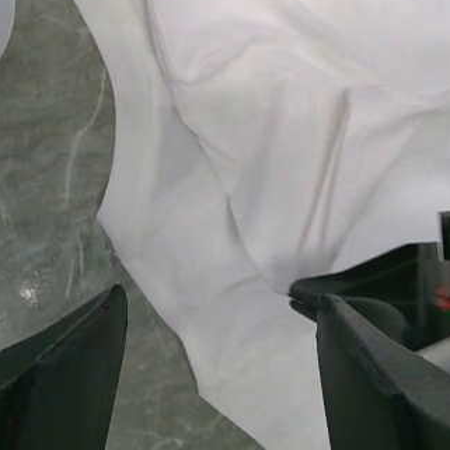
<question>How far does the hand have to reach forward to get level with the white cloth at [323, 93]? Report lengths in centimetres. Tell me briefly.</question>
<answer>The white cloth at [323, 93]: 25 cm.</answer>
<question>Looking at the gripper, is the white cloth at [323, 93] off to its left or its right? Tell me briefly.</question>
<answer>Looks like right.</answer>
